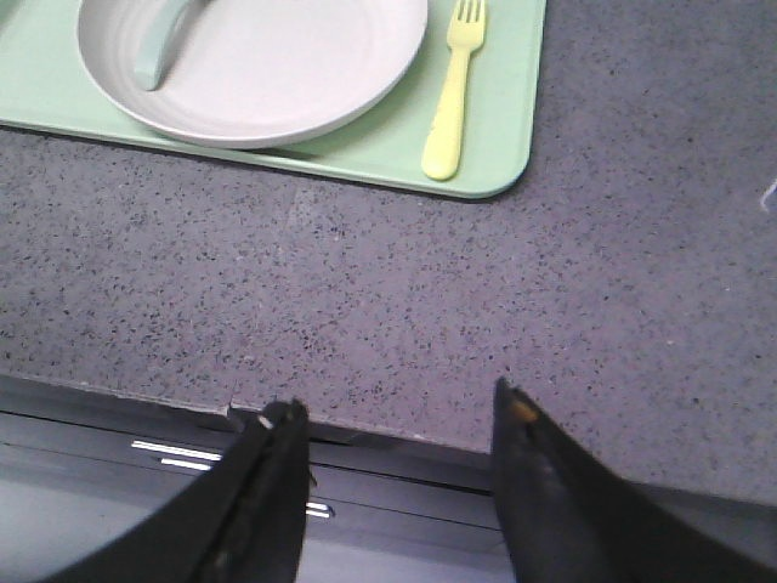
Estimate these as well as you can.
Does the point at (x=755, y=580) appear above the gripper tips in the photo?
no
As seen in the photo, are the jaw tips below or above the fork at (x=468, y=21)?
below
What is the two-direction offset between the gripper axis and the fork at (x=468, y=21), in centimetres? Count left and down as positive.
[-5, -9]
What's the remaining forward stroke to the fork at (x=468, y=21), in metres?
0.37
